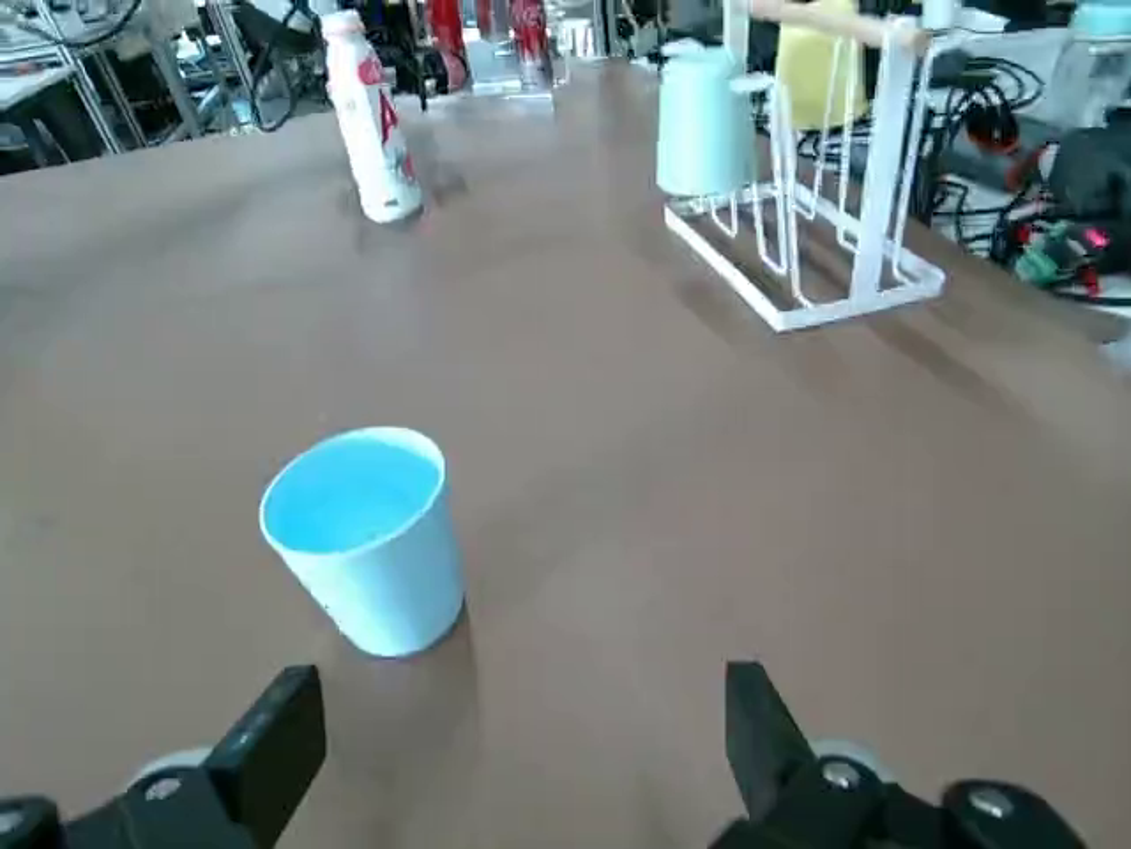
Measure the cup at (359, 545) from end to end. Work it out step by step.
Actual size ≈ 10.2 cm
Edges: (342, 434), (377, 656)
Size in the image = √((377 - 342)² + (656 - 434)²) = 225 px
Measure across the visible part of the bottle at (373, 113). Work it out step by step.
Actual size ≈ 5.6 cm
Edges: (339, 123), (394, 107)
Size in the image = √((394 - 339)² + (123 - 107)²) = 57 px
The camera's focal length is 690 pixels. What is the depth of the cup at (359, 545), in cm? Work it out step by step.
Depth = focal length · actual size / size in the image = 690 · 10.2 / 225 = 31.3 cm
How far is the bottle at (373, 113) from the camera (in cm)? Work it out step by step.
Depth = focal length · actual size / size in the image = 690 · 5.6 / 57 = 67.8 cm
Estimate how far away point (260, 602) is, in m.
0.349
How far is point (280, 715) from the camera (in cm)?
11.9
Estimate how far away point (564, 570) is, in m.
0.341
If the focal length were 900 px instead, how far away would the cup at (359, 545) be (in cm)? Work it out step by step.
Depth = focal length · actual size / size in the image = 900 · 10.2 / 225 = 40.8 cm
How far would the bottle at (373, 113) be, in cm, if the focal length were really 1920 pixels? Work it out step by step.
Depth = focal length · actual size / size in the image = 1920 · 5.6 / 57 = 188.6 cm
